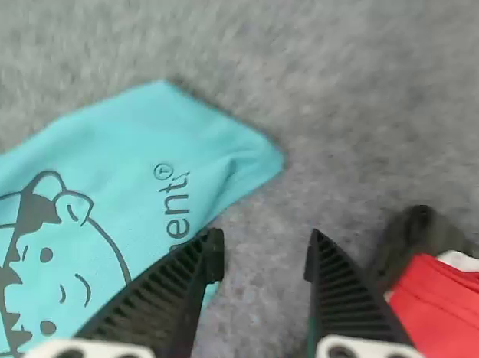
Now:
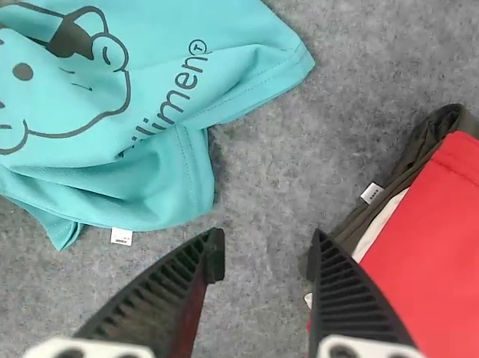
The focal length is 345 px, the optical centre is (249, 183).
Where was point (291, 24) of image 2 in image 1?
[255, 126]
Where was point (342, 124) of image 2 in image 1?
[310, 226]
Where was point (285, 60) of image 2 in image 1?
[247, 167]
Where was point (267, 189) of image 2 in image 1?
[235, 296]
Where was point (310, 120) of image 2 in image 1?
[277, 223]
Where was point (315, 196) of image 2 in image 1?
[286, 301]
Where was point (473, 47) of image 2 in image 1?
[441, 145]
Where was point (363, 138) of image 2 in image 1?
[333, 239]
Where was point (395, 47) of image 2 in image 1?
[360, 148]
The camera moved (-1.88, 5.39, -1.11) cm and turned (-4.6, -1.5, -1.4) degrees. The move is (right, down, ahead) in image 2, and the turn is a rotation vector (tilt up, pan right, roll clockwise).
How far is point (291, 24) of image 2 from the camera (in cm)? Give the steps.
Same point in image 1: (255, 126)
Lens distortion: small
With the camera's turn undone = (255, 126) rotated by (4.6, 1.5, 1.4) degrees = (266, 97)
Disparity in y = 97 - 24 = 73 px
Pixels from centre = 97 - 183 = -86 px
Depth = (focal length × move down - pixels from centre × move ahead) / disparity = (345 × 5.39 - (-86) × (-1.11)) / 73 = (1859.55 - 95.46) / 73 = 1764.09 / 73 = 24.2 cm
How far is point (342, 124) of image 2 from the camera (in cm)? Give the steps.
Same point in image 1: (310, 226)
Lens distortion: small
With the camera's turn undone = (310, 226) rotated by (4.6, 1.5, 1.4) degrees = (318, 200)
Disparity in y = 200 - 124 = 76 px
Pixels from centre = 200 - 183 = 17 px
Depth = (focal length × move down - pixels from centre × move ahead) / disparity = (345 × 5.39 - 17 × (-1.11)) / 76 = (1859.55 - (-18.87)) / 76 = 1878.42 / 76 = 24.7 cm
